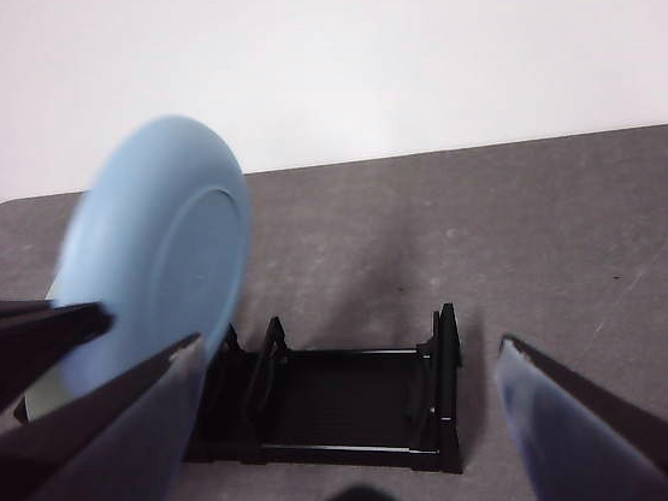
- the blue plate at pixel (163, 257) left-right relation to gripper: left
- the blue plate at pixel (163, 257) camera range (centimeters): 31
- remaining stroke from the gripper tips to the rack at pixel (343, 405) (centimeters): 31
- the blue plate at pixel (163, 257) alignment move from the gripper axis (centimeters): left by 11, down by 5
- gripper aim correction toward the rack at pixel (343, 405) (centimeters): left by 1, down by 26
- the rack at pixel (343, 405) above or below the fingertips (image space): below
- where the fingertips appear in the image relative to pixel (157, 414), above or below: above
